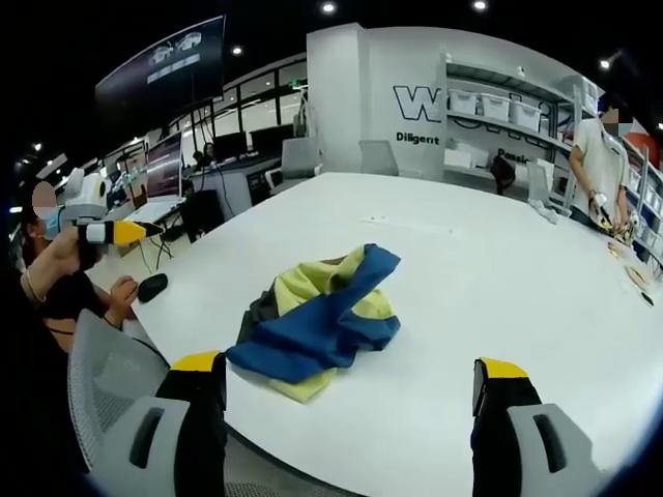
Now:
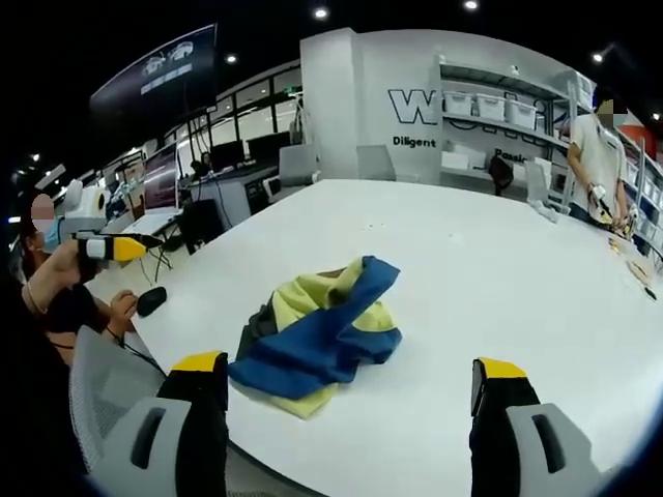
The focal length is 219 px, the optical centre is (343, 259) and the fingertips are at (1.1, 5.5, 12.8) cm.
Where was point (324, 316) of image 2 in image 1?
[325, 301]
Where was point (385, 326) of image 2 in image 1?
[384, 314]
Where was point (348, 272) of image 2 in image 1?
[349, 260]
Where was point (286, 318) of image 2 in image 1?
[287, 303]
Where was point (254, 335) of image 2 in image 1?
[255, 320]
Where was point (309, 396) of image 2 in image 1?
[307, 379]
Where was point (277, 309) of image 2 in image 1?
[278, 294]
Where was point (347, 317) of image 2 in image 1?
[348, 302]
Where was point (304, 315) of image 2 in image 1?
[305, 300]
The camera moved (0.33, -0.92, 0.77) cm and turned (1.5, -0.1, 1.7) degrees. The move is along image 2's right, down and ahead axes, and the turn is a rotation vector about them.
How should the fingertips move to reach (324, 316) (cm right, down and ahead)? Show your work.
Match in image 1: (325, 301)
Lens distortion: small
Without the rotation = (325, 301) rotated by (-1.5, 0.1, -1.7) degrees = (327, 307)
Disparity in y = 307 - 316 = -9 px, too small to triangulate
Estimated depth ≈ 27.4 cm
Right of the camera ≈ -2.4 cm
Down from the camera ≈ 7.3 cm
Offset = (right, down, depth) - fingertips = (-2.4, 7.3, 27.4) - (1.1, 5.5, 12.8) = (-3.5, 1.8, 14.6) cm
If I closed now, would that point be between the fingertips? no
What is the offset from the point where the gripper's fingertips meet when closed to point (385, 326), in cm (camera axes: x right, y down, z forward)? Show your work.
Match in image 1: (384, 314)
Lens distortion: small
Without the rotation = (384, 314) rotated by (-1.5, 0.1, -1.7) degrees = (386, 319)
Disparity in y = 319 - 326 = -7 px, too small to triangulate
Estimated depth ≈ 31.0 cm
Right of the camera ≈ 6.3 cm
Down from the camera ≈ 10.0 cm
Offset = (right, down, depth) - fingertips = (6.3, 10.0, 31.0) - (1.1, 5.5, 12.8) = (5.2, 4.5, 18.2) cm
If I closed now, would that point be between the fingertips? no
